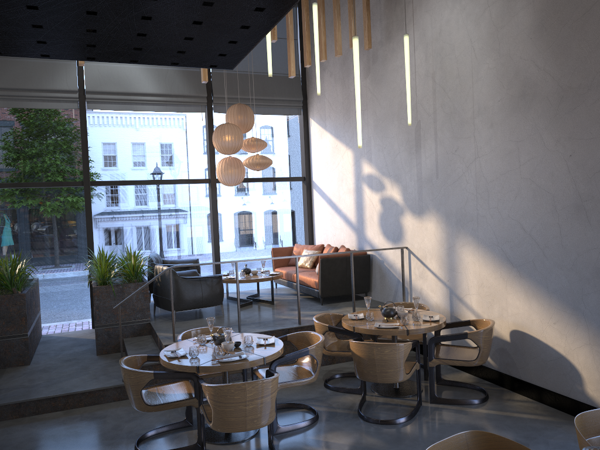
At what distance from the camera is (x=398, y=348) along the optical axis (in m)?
4.55

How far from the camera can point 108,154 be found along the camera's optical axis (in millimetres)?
24611

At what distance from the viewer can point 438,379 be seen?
5605 millimetres

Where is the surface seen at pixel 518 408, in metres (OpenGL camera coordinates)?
(2.05, -1.72, -4.89)

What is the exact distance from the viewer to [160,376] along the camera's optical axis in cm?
417

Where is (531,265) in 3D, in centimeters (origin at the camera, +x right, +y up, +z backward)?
(224, -39, -503)

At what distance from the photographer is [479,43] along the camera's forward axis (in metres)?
5.52

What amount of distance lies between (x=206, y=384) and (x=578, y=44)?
412 centimetres

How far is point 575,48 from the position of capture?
445cm

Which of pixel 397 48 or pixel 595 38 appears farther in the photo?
pixel 397 48

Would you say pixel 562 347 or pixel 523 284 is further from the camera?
pixel 523 284

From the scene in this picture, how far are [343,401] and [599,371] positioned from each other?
2325mm

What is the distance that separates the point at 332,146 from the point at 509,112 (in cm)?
405

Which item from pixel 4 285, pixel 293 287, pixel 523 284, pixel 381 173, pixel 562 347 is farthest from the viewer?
pixel 293 287

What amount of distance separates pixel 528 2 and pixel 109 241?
76.4 ft

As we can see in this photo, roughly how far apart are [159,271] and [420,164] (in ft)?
12.3

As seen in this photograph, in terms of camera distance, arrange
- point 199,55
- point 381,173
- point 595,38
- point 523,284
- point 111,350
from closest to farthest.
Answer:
point 199,55 → point 595,38 → point 523,284 → point 111,350 → point 381,173

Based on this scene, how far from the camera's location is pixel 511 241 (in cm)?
524

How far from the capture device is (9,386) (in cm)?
566

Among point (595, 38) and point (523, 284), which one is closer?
point (595, 38)

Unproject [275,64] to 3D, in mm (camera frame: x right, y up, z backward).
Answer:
(-459, 2956, -9583)

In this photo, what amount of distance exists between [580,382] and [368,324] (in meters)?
1.96

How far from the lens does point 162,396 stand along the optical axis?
442cm
